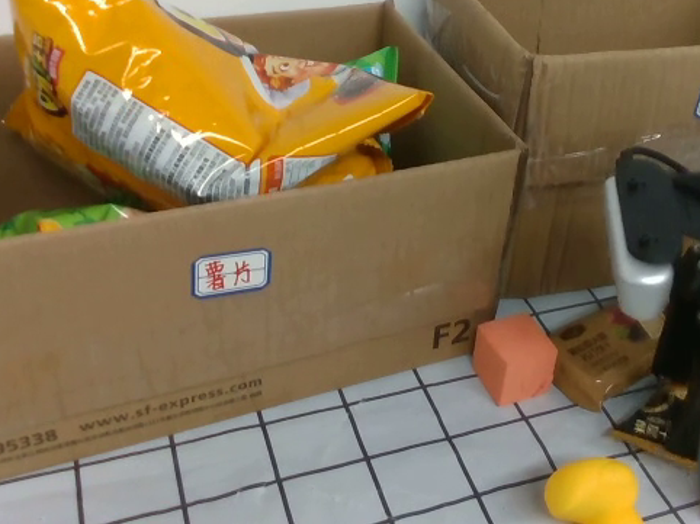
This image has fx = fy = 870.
Q1. How wide is the orange foam block from the gripper's point of view? In millimeters, please. A rough figure will do. Just the number.
A1. 50

Q2. Which one is closer up, the yellow duck or the orange foam block?
A2. yellow duck

